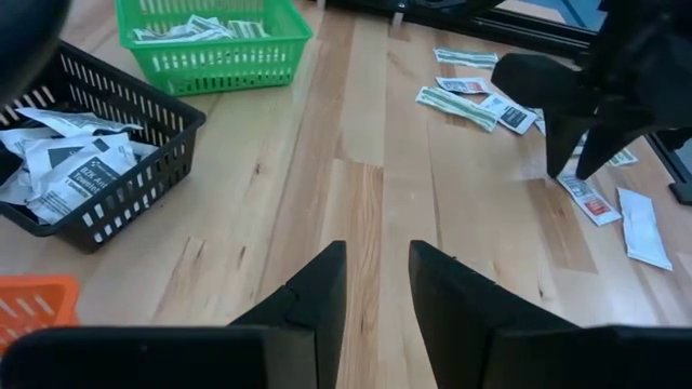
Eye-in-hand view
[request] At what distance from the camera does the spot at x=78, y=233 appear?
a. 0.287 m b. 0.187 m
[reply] b
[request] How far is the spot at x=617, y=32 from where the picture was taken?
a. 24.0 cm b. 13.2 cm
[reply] a
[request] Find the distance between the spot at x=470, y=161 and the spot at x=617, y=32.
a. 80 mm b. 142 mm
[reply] b
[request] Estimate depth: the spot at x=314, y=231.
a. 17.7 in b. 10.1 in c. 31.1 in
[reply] b
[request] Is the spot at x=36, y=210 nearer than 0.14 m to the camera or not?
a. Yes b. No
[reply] b
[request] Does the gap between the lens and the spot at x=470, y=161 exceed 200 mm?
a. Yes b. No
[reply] a
